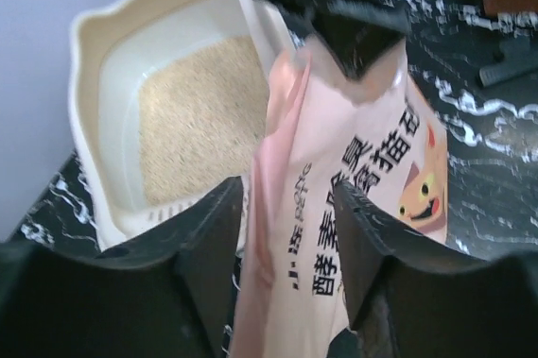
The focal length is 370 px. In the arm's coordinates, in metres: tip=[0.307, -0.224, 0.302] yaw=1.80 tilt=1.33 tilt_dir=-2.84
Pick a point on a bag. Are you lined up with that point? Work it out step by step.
Bag: pixel (371, 132)
Going straight down, the gripper lands at: (328, 231)
Gap right in the image ≈ 0.030 m
Gap up in the image ≈ 0.063 m
Image right, in the arm's axes = (cos(yaw), sin(yaw)) = (cos(1.80), sin(1.80)) = (-0.227, 0.974)
Image up, in the arm's axes = (-sin(yaw), cos(yaw)) = (-0.974, -0.227)
Move = gap right · image right + gap up · image up = 0.030 · (-0.227, 0.974) + 0.063 · (-0.974, -0.227) = (-0.068, 0.015) m
Target = tip + move = (0.307, -0.224) + (-0.068, 0.015) = (0.239, -0.209) m
Distance to move = √((-0.068)² + 0.015²) = 0.070 m
Lined up (within 0.02 m)? 0.070 ≥ 0.02, so no
